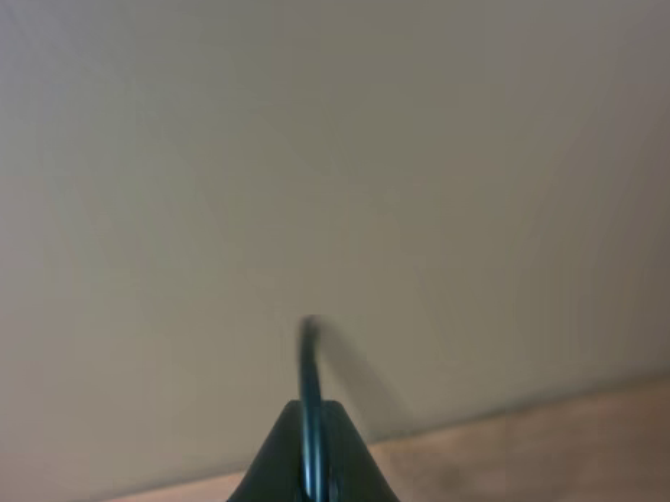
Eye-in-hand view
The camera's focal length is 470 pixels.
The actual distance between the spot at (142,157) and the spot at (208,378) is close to 282 millimeters.
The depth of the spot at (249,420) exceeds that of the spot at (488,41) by 221 millimeters.
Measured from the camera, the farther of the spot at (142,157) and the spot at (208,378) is the spot at (208,378).
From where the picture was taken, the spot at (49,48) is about 382 millimeters away.
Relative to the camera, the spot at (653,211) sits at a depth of 464 millimeters.
